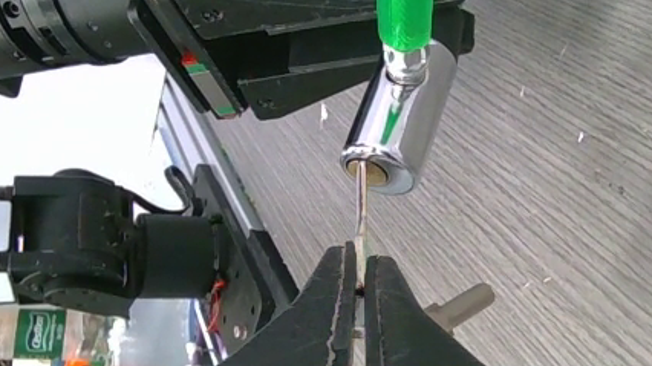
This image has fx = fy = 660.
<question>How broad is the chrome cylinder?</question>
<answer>2.0cm.</answer>
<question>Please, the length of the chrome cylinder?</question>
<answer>3.8cm.</answer>
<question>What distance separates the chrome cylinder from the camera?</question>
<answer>16.2cm.</answer>
